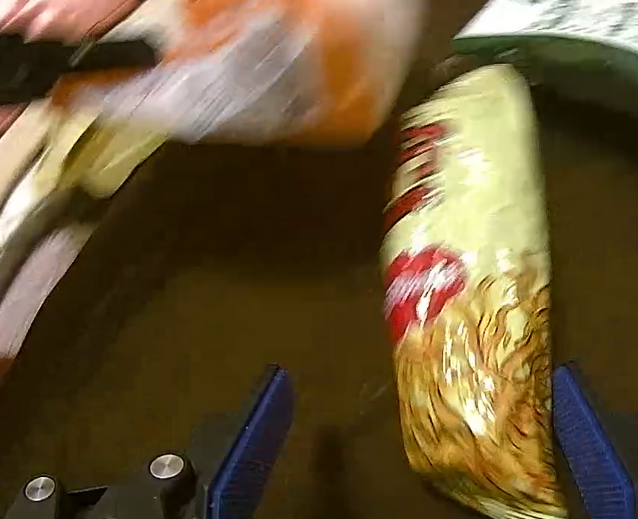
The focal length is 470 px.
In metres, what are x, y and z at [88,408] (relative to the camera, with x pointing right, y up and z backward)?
(-0.097, -0.059, -0.170)

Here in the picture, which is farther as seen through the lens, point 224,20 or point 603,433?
point 224,20

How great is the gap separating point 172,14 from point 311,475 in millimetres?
223

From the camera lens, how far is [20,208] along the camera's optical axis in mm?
362

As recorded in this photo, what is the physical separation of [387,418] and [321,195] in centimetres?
9.3

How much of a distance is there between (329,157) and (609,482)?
0.163 meters

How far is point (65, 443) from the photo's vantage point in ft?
0.541

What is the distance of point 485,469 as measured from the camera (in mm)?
97

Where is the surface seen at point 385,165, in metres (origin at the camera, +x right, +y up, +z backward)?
(0.026, 0.038, -0.185)

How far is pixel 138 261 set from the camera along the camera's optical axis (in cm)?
20.4

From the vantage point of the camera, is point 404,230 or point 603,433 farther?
point 404,230

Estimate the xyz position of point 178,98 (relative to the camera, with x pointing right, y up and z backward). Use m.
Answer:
(-0.046, 0.049, -0.138)

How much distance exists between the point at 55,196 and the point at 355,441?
0.371m

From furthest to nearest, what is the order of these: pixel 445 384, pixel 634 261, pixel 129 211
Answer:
pixel 129 211 → pixel 634 261 → pixel 445 384

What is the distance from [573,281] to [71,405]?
0.199 meters

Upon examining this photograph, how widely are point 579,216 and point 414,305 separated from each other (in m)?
0.074

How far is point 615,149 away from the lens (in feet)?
0.502

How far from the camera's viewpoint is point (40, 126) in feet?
1.314

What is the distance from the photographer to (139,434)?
15.6cm

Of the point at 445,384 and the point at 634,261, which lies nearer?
the point at 445,384

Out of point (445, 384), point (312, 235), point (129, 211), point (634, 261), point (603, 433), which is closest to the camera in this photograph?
point (603, 433)

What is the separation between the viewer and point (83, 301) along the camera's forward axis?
20.4cm

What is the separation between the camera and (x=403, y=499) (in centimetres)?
11.7
